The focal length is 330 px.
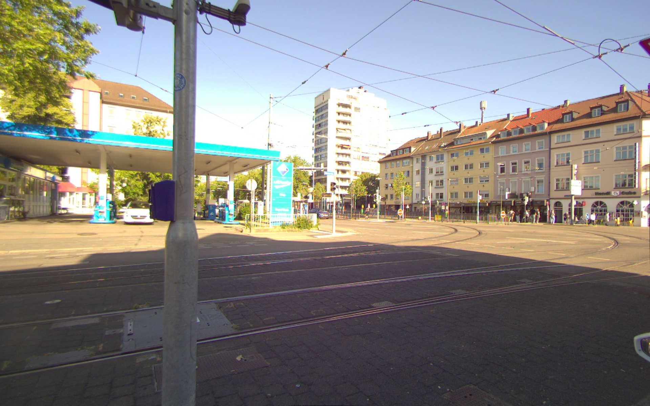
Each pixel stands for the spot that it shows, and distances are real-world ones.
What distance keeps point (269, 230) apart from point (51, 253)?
9783 mm

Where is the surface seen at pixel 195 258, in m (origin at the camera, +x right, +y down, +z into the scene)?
(-3.30, 1.28, 8.36)

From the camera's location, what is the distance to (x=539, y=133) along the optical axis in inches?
2209

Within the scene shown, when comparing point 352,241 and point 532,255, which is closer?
point 532,255

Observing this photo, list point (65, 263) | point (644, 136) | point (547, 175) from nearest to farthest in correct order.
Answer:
point (65, 263) < point (644, 136) < point (547, 175)

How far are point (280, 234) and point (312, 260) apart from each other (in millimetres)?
8455

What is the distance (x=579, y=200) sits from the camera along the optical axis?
50.4 metres

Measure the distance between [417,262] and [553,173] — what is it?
57932 millimetres

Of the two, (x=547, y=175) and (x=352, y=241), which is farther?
(x=547, y=175)

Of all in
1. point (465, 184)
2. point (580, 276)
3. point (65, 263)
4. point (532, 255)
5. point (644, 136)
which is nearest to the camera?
point (580, 276)

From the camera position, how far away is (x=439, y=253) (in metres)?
9.81

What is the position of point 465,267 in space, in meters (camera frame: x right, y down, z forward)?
(3.19, 1.38, 7.72)

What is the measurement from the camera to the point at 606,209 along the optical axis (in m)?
47.8

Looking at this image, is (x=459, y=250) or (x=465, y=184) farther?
(x=465, y=184)

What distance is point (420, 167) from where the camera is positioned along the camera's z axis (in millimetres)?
78813

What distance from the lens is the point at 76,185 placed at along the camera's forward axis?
45.4 metres

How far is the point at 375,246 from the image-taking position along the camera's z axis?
37.6 feet

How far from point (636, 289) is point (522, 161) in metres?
61.0

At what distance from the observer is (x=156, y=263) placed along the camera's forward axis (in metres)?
7.62

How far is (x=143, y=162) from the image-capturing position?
28.8 meters

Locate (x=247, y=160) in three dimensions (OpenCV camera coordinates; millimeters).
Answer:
(-6297, -3417, 26243)

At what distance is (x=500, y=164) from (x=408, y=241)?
5783 cm

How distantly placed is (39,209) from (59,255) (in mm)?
28840
